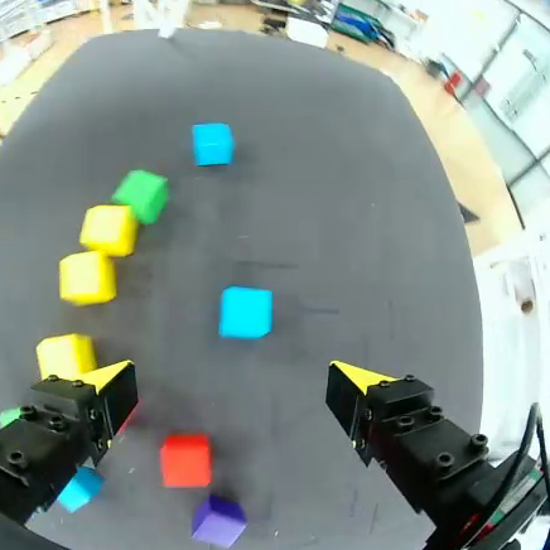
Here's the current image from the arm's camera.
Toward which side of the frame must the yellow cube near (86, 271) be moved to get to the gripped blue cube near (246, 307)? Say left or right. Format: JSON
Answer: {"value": "right"}
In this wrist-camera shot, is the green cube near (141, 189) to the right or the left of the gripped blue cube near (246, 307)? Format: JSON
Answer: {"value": "left"}
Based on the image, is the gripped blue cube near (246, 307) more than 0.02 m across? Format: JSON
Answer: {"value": true}
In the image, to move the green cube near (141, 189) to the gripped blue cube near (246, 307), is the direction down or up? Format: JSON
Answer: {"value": "down"}
